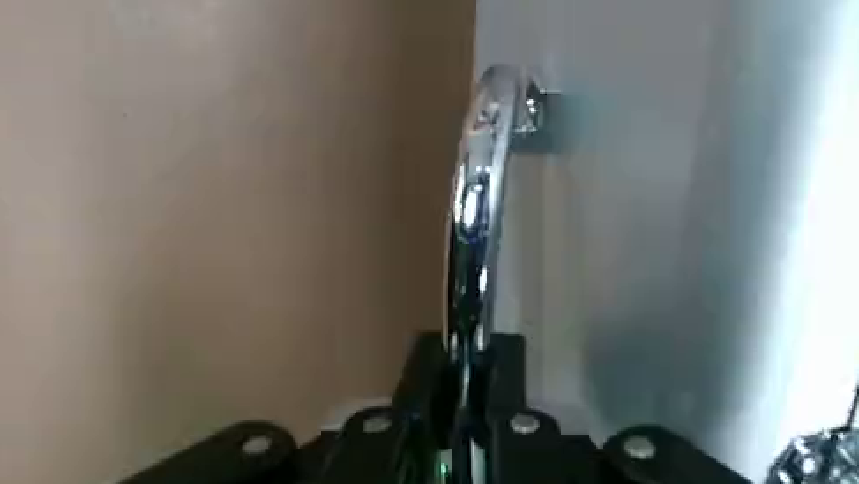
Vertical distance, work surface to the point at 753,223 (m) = 0.263
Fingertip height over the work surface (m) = 0.234
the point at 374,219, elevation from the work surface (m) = 0.000
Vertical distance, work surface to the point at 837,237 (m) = 0.265
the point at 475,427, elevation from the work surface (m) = 0.257
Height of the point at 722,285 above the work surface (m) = 0.262
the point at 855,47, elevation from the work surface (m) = 0.263
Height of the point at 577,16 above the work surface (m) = 0.201
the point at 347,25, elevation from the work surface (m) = 0.000
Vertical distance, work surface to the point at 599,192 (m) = 0.222
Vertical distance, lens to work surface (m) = 0.361
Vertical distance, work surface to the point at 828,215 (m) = 0.265
